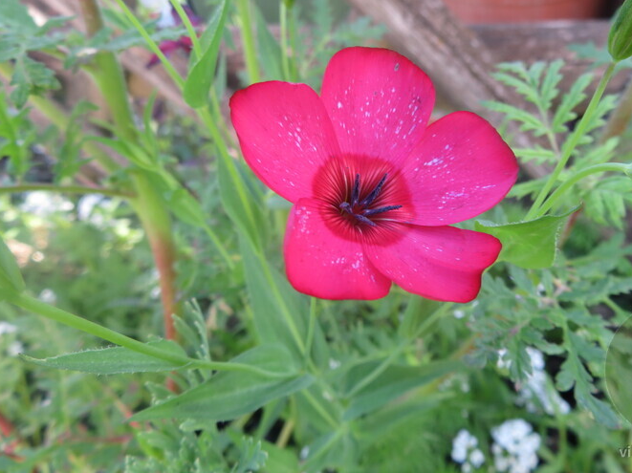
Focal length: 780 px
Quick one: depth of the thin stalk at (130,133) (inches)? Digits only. 5
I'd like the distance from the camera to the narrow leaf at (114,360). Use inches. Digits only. 4
